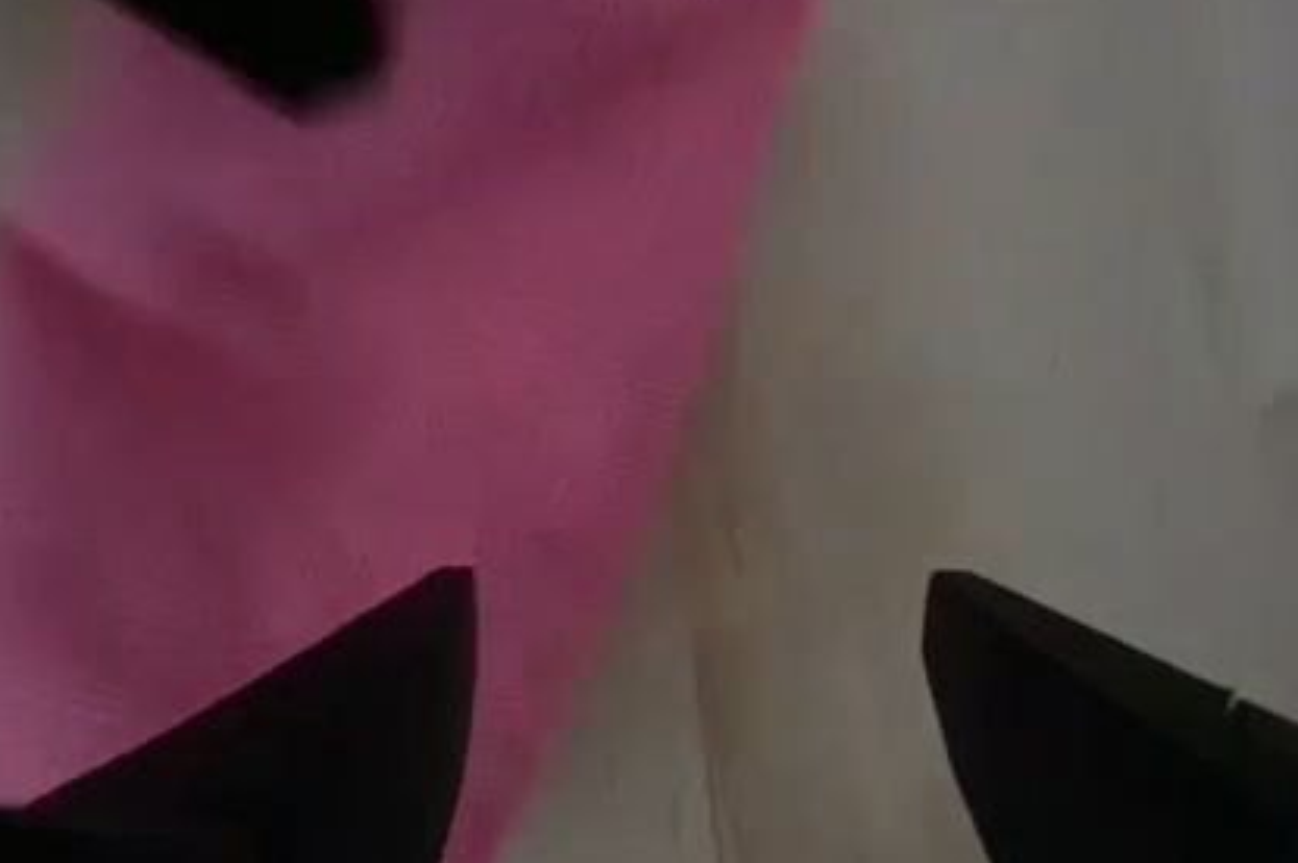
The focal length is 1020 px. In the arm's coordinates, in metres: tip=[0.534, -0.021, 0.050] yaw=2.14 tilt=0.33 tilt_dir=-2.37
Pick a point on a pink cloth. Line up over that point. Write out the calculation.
Pink cloth: at (348, 320)
Spot straight below the gripper: (717, 563)
Error right in the picture ≈ -0.055 m
Error up in the picture ≈ 0.038 m
Picture right, in the arm's axes = (cos(yaw), sin(yaw)) = (cos(2.14), sin(2.14)) = (-0.539, 0.842)
Picture up, in the arm's axes = (-sin(yaw), cos(yaw)) = (-0.842, -0.539)
Move = error right · picture right + error up · picture up = -0.055 · (-0.539, 0.842) + 0.038 · (-0.842, -0.539) = (-0.002, -0.067) m
Goal = tip + move = (0.534, -0.021) + (-0.002, -0.067) = (0.532, -0.088) m
Distance to move = √((-0.002)² + (-0.067)²) = 0.067 m
Already lined up (within 0.02 m)? 0.067 ≥ 0.02, so no
